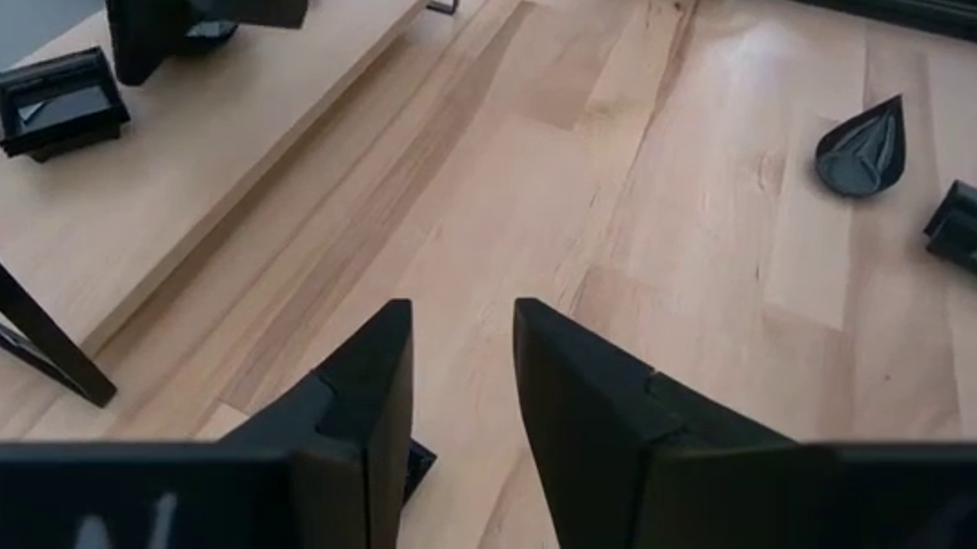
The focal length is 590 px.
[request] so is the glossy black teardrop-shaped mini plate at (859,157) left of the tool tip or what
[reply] No
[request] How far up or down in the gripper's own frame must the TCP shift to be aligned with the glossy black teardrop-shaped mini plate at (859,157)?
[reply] 32 millimeters down
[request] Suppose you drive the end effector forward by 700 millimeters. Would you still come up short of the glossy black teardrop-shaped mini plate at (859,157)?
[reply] No
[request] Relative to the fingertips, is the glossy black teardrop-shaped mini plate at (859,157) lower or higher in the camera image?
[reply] Higher
